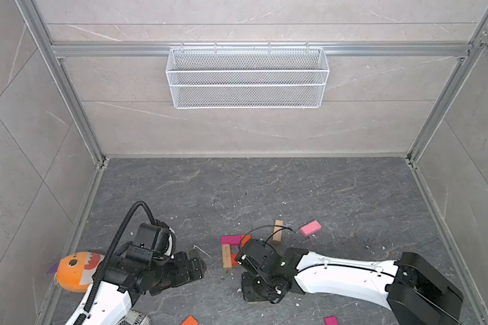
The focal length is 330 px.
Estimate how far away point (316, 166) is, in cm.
120.6
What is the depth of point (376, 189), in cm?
113.9
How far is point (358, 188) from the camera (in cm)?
114.1
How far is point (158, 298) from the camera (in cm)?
89.4
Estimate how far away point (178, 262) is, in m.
0.712
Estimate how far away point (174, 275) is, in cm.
69.6
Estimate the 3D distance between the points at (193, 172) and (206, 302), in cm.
47.8
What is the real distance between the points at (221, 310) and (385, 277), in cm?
50.0
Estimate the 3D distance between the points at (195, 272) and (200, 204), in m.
0.402
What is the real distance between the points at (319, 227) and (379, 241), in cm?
18.6
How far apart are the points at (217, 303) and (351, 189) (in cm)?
59.0
